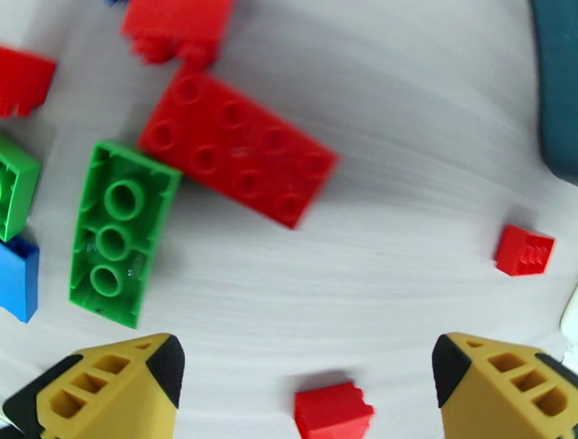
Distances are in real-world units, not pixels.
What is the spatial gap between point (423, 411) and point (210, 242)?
0.816 feet

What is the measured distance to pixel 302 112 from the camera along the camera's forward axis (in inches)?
4.57

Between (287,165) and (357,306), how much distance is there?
0.088m

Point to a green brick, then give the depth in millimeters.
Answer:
[118, 231], 86 millimeters

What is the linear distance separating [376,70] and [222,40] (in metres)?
0.067

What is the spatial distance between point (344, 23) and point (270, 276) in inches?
4.56

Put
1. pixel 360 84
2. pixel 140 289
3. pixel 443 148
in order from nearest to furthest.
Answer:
pixel 140 289
pixel 360 84
pixel 443 148

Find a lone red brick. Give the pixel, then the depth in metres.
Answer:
[524,250], 0.158 metres

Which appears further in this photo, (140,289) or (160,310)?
(160,310)

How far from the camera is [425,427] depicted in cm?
23.3

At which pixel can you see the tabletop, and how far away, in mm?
(404,216), 144 mm

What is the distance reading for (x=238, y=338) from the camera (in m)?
0.135

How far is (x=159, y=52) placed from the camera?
0.082 m

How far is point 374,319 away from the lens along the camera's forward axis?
0.157 metres

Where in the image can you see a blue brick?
[17,278]

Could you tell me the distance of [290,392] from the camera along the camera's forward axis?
0.155m

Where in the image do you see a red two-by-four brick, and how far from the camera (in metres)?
(239, 162), 0.095 metres

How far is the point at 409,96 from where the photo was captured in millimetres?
128

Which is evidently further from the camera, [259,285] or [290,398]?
[290,398]

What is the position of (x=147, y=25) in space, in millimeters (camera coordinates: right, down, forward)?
(-43, -54, 65)

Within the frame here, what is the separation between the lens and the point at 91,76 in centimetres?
8.7

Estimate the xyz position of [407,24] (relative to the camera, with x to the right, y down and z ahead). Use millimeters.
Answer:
(53, -92, 117)

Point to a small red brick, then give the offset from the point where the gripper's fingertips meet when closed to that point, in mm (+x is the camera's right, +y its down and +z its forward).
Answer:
(333,409), offset (18, 63, 54)
